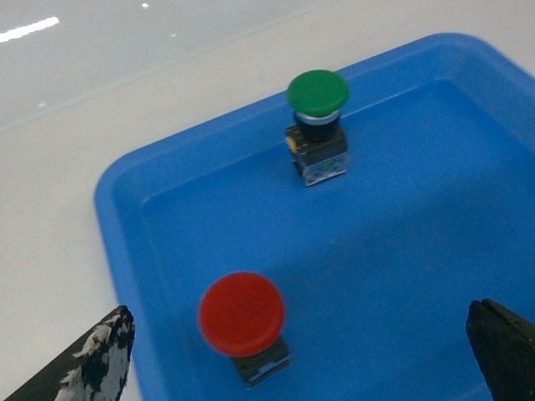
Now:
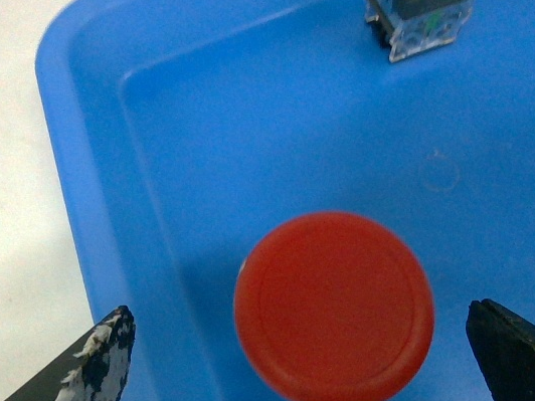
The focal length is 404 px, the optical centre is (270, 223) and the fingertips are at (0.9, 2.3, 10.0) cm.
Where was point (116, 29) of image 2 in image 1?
[140, 173]
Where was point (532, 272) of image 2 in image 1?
[391, 310]
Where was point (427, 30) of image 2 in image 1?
[326, 168]
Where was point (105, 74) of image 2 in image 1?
[132, 200]
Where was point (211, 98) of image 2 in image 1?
[197, 211]
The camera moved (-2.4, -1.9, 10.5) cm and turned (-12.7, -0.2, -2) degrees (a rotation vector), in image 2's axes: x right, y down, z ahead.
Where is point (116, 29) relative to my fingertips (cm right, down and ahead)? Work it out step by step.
Match in image 1: (140, 173)
Lens distortion: small
Without the rotation = (140, 173) rotated by (12.7, 0.2, 2) degrees = (138, 73)
Disparity in y = 73 - 29 = 44 px
Pixels from centre = 73 - 223 = -150 px
Depth = (focal length * move down - pixels from centre * move ahead) / disparity = (404 * (-1.9) - (-150) * 10.5) / 44 = (-767.6 - (-1575)) / 44 = 807.4 / 44 = 18.3 cm
Right of the camera = (x - centre x) * depth / focal length = (116 - 270) * 18.3 / 404 = -7.0 cm
Down from the camera = (y - centre y) * depth / focal length = (29 - 223) * 18.3 / 404 = -8.8 cm
From the fingertips = (right, down, depth) - fingertips = (-7.0, -8.8, 18.3) - (0.9, 2.3, 10.0) = (-7.9, -11.1, 8.3) cm
Is that point where the fingertips would close? no
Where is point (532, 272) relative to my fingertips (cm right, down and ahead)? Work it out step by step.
Match in image 1: (391, 310)
Lens distortion: small
Without the rotation = (391, 310) rotated by (12.7, 0.2, 2) degrees = (388, 223)
Disparity in x = 388 - 532 = -144 px
Pixels from centre = 388 - 270 = 118 px
Depth = (focal length * move right - pixels from centre * move ahead) / disparity = (404 * (-2.4) - 118 * 10.5) / (-144) = (-969.6 - 1239) / (-144) = -2208.6 / (-144) = 15.3 cm
Right of the camera = (x - centre x) * depth / focal length = (532 - 270) * 15.3 / 404 = 9.9 cm
Down from the camera = (y - centre y) * depth / focal length = (272 - 223) * 15.3 / 404 = 1.9 cm
From the fingertips = (right, down, depth) - fingertips = (9.9, 1.9, 15.3) - (0.9, 2.3, 10.0) = (9.0, -0.4, 5.3) cm
Is that point where the fingertips would close? no
